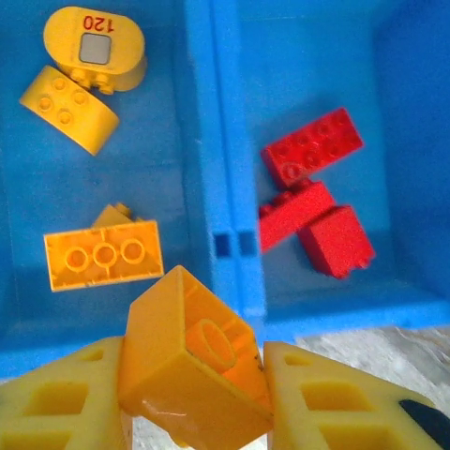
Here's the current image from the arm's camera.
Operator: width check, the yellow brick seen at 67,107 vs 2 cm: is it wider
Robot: yes
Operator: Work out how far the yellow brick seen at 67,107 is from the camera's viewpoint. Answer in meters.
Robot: roughly 0.242 m
